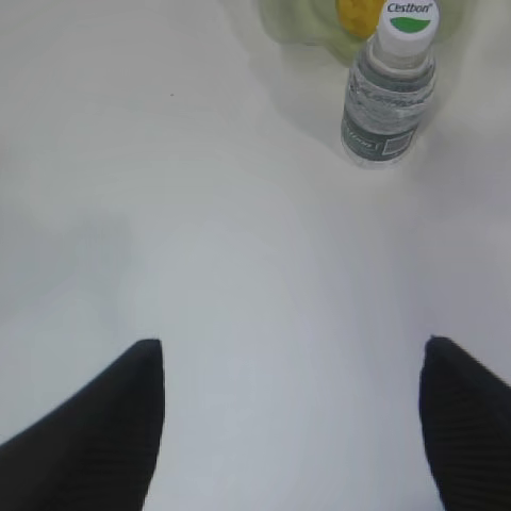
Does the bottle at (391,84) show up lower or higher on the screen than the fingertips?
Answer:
higher
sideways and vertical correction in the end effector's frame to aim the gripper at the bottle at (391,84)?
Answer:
right by 0.064 metres; up by 0.045 metres
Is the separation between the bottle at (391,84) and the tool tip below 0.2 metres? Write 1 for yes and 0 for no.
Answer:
0
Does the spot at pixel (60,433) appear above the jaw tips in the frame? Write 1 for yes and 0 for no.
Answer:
0
